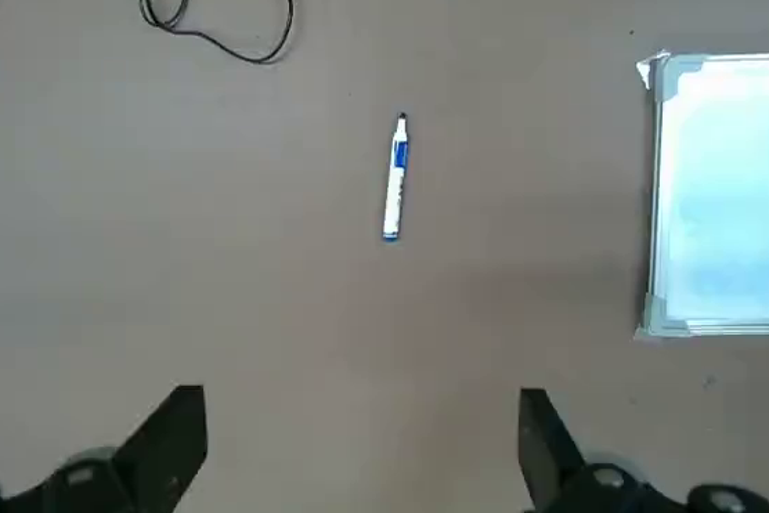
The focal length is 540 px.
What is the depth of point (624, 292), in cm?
58.8
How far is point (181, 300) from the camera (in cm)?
61.1
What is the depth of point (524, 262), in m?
0.588
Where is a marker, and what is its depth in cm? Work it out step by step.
Location: (399, 141)
Opposite edges: (390, 241), (403, 113)
Span in the image = sqrt((403 - 390)**2 + (241 - 113)**2) = 129 px
Physical span ~ 13.7 cm
Distance = focal length * physical span / span in the image = 540 * 13.7 / 129 = 57.3 cm
